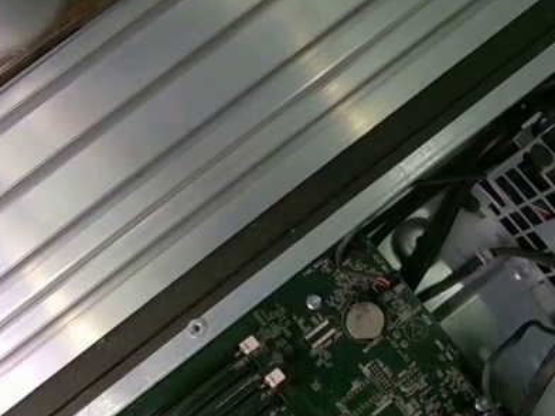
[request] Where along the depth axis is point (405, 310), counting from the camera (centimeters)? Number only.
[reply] 29
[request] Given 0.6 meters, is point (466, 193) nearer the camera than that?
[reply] Yes.
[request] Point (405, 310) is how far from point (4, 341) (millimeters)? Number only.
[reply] 221
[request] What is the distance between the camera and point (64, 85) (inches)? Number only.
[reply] 13
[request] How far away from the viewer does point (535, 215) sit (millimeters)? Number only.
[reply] 273
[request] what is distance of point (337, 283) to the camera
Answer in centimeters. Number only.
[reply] 30
